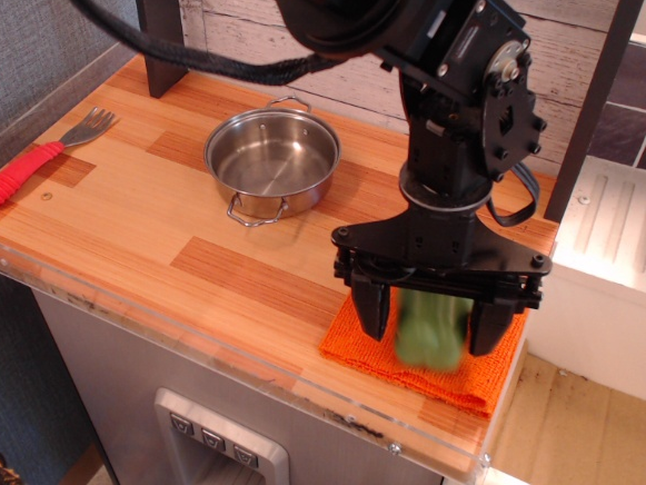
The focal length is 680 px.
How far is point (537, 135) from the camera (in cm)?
28.0
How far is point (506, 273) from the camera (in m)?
0.315
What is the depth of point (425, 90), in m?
0.287
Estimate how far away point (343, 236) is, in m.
0.335
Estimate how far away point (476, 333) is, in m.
0.358
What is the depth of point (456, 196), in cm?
28.0
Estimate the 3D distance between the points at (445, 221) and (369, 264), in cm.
5.4
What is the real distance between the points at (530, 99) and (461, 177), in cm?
4.3
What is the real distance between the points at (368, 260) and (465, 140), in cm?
9.7
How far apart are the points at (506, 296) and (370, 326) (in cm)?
7.5
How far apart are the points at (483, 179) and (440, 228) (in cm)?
2.9
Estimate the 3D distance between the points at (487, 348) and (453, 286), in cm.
4.2
